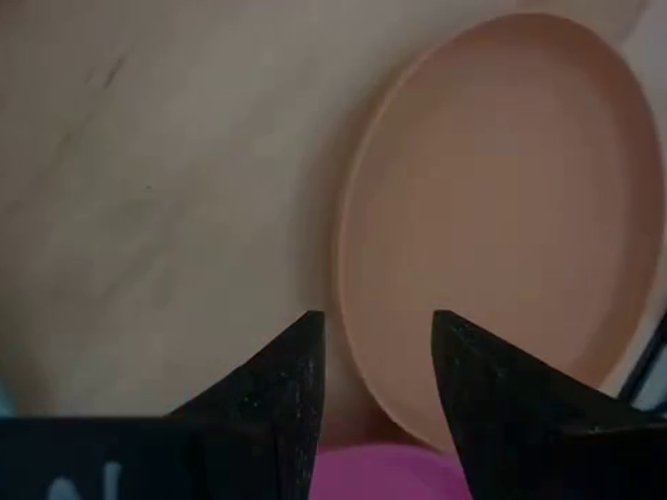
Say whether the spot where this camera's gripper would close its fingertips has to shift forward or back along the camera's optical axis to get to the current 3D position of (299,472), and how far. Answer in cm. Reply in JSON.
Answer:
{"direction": "back", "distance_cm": 3.4}

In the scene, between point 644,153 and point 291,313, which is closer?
point 291,313

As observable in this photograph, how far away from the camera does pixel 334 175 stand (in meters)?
0.17

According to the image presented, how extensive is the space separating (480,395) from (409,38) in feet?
0.47

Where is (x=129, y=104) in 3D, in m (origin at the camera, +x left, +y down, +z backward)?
(0.061, -0.043, -0.136)

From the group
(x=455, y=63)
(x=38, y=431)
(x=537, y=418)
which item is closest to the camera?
(x=38, y=431)

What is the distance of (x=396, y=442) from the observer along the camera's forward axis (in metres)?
0.20

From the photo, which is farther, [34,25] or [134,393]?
[134,393]

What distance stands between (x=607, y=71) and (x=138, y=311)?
227mm

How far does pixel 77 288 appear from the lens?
0.14m

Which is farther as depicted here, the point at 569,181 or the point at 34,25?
the point at 569,181

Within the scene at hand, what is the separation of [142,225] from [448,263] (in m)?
0.12

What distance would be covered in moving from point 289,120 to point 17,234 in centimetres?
9.0

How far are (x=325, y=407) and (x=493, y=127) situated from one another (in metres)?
0.14

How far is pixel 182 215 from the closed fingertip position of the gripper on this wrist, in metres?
0.08

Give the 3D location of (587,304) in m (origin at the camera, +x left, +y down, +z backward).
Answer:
(-0.142, 0.031, -0.246)

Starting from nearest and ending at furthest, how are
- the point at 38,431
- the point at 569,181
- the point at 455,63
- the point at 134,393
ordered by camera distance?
the point at 38,431 → the point at 134,393 → the point at 455,63 → the point at 569,181

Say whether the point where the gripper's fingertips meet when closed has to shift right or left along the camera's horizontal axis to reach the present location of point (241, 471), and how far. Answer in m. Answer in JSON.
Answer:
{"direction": "left", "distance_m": 0.022}

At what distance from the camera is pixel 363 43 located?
0.16 m

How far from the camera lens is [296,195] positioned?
16.3 centimetres

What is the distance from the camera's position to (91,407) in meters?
0.14

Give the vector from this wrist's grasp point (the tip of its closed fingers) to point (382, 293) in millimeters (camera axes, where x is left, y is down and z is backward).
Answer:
(-8, -2, -76)

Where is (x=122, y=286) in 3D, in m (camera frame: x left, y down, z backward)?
(0.066, 0.012, -0.143)

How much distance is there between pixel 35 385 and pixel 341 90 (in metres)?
0.14

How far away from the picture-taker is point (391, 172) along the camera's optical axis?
17.8 centimetres

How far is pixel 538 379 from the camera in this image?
6.8cm

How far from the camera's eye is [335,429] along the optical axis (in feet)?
0.61
